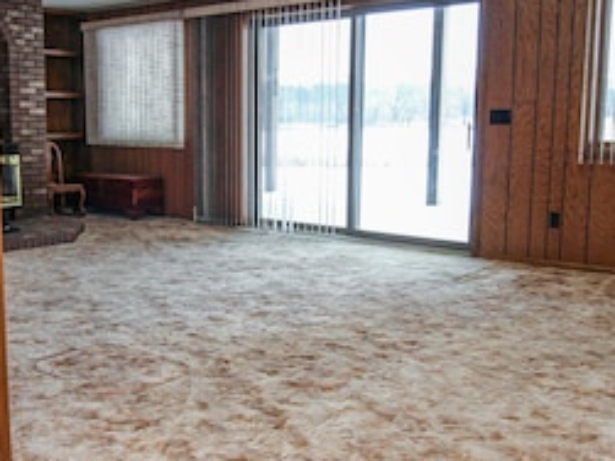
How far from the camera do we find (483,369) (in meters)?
3.40

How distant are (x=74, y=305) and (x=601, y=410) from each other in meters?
2.90

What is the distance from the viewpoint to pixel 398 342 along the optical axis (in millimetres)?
3787

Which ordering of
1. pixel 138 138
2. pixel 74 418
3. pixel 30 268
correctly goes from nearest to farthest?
pixel 74 418
pixel 30 268
pixel 138 138

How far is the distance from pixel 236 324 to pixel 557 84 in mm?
3161

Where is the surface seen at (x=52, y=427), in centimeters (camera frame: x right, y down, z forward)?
(-93, 71, 265)

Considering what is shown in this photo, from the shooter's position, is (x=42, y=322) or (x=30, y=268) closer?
(x=42, y=322)

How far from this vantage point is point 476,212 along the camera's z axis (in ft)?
20.2

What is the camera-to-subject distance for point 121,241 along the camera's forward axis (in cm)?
671

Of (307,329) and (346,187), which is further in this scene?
(346,187)

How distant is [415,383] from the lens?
3.19 metres

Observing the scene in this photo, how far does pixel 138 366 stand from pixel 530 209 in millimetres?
3626

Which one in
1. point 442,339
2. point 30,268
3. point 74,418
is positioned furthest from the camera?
point 30,268

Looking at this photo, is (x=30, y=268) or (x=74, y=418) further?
(x=30, y=268)

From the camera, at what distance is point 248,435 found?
8.67 feet

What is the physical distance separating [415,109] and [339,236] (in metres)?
1.57

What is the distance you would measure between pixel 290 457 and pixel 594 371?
161cm

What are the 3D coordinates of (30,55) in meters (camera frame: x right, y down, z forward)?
(-2.87, -1.81, 7.47)

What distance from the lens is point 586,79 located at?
550 centimetres

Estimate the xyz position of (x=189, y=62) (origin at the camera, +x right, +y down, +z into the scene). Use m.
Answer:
(-1.27, -1.78, 7.82)

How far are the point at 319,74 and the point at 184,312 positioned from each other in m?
3.42

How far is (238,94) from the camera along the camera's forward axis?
7.50 m

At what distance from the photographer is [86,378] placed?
316cm
